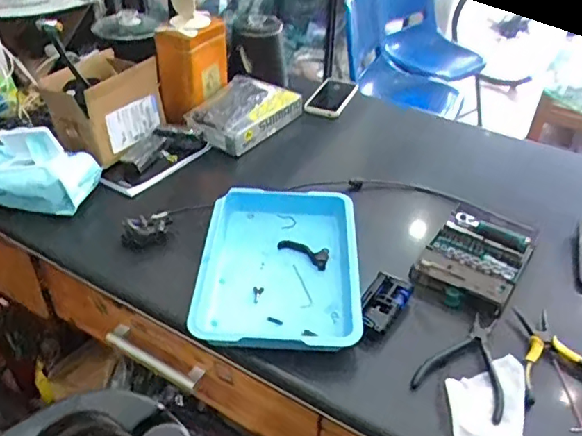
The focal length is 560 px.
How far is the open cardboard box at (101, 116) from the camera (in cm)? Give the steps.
Edge pixels: (54, 130), (157, 79)
Real size across the line of sight ≈ 21.5 cm
Apparent size = √((157 - 54)² + (130 - 79)²) = 115 px
Distance = focal length × real size / apparent size = 560 × 21.5 / 115 = 104.7 cm
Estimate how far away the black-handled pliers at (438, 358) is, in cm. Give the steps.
Edge pixels: (496, 318), (496, 425)
Real size across the line of sight ≈ 13.8 cm
Apparent size = 425 - 318 = 107 px
Distance = focal length × real size / apparent size = 560 × 13.8 / 107 = 72.2 cm
